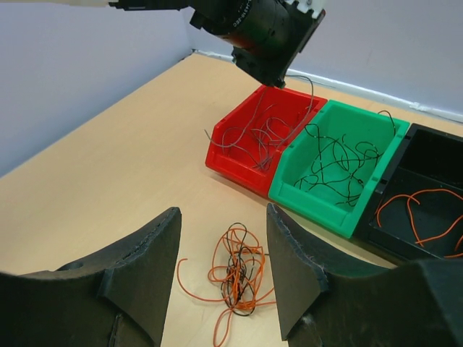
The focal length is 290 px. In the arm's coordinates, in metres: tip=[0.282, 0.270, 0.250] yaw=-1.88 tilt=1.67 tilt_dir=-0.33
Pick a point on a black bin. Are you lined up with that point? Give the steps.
Black bin: at (427, 162)
Spot straight below the gripper: (259, 342)
Error right in the picture ≈ 0.256 m
Error up in the picture ≈ 0.205 m
Picture right, in the arm's axes = (cos(yaw), sin(yaw)) = (cos(-1.88), sin(-1.88)) = (-0.304, -0.953)
Picture up, in the arm's axes = (-sin(yaw), cos(yaw)) = (0.953, -0.304)
Move = error right * picture right + error up * picture up = 0.256 * (-0.304, -0.953) + 0.205 * (0.953, -0.304) = (0.118, -0.306) m
Goal = tip + move = (0.282, 0.270) + (0.118, -0.306) = (0.400, -0.036) m
Distance to move = sqrt(0.118^2 + (-0.306)^2) = 0.328 m
Lined up (within 0.02 m)? 0.328 >= 0.02, so no
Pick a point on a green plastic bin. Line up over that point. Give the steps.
Green plastic bin: at (364, 131)
Spot straight below the gripper: (259, 342)
Error right in the picture ≈ 0.184 m
Error up in the picture ≈ 0.260 m
Picture right, in the arm's axes = (cos(yaw), sin(yaw)) = (cos(-1.88), sin(-1.88)) = (-0.304, -0.953)
Picture up, in the arm's axes = (-sin(yaw), cos(yaw)) = (0.953, -0.304)
Move = error right * picture right + error up * picture up = 0.184 * (-0.304, -0.953) + 0.260 * (0.953, -0.304) = (0.192, -0.254) m
Goal = tip + move = (0.282, 0.270) + (0.192, -0.254) = (0.474, 0.016) m
Distance to move = sqrt(0.192^2 + (-0.254)^2) = 0.318 m
Lined up already (within 0.02 m)? 0.318 >= 0.02, so no
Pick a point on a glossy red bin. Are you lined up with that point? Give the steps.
Glossy red bin: at (282, 116)
Spot straight below the gripper: (259, 342)
Error right in the picture ≈ 0.071 m
Error up in the picture ≈ 0.349 m
Picture right, in the arm's axes = (cos(yaw), sin(yaw)) = (cos(-1.88), sin(-1.88)) = (-0.304, -0.953)
Picture up, in the arm's axes = (-sin(yaw), cos(yaw)) = (0.953, -0.304)
Move = error right * picture right + error up * picture up = 0.071 * (-0.304, -0.953) + 0.349 * (0.953, -0.304) = (0.311, -0.174) m
Goal = tip + move = (0.282, 0.270) + (0.311, -0.174) = (0.593, 0.096) m
Distance to move = sqrt(0.311^2 + (-0.174)^2) = 0.356 m
Lined up (within 0.02 m)? 0.356 >= 0.02, so no
